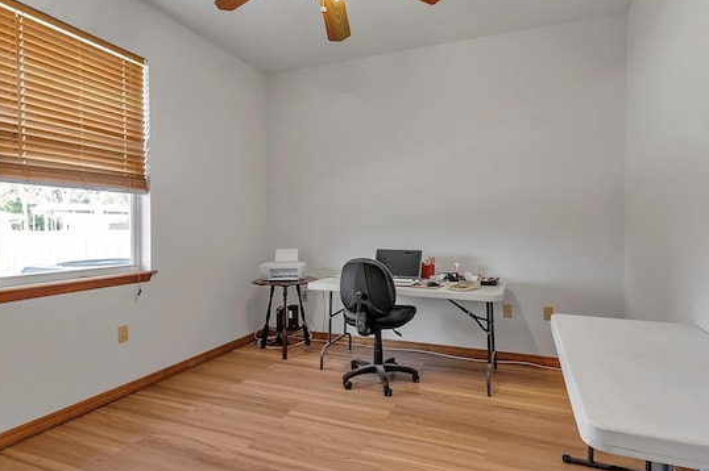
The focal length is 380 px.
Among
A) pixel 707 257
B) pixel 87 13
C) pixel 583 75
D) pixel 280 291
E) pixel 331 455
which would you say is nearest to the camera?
pixel 707 257

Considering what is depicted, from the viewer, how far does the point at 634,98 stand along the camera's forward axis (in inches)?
96.9

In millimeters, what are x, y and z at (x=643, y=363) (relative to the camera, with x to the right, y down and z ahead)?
(813, 360, 1018)

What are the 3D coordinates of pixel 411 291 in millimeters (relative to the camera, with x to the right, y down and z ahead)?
(408, 393, 2627)

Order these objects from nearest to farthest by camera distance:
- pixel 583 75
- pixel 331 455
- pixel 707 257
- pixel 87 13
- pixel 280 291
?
pixel 707 257, pixel 331 455, pixel 87 13, pixel 583 75, pixel 280 291

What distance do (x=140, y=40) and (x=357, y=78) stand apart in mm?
1715

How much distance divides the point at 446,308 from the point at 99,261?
255 cm

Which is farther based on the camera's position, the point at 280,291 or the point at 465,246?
the point at 280,291

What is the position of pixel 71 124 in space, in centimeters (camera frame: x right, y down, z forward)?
(-163, -64, 229)

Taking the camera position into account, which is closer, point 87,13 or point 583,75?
point 87,13

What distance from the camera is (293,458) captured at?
1792 mm

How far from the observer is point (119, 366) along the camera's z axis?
2.49 meters

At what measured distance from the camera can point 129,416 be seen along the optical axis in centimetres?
225

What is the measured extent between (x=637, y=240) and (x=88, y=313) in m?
3.43

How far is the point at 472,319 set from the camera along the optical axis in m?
3.09

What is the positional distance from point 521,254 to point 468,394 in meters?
1.18

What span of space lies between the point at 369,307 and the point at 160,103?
2.08 meters

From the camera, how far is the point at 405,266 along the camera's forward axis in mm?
3052

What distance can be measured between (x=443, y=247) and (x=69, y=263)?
261cm

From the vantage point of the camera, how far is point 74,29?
227cm

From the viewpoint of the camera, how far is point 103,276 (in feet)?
7.96

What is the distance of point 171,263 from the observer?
114 inches

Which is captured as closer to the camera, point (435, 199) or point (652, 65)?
point (652, 65)
